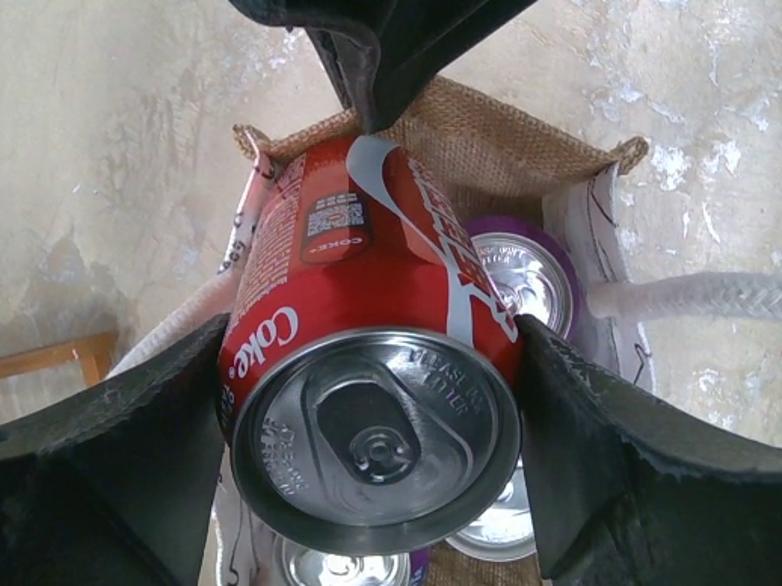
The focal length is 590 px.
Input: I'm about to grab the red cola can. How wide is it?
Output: 5.8 centimeters
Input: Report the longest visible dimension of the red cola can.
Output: 10.8 centimeters
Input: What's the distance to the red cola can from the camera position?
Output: 10.2 centimeters
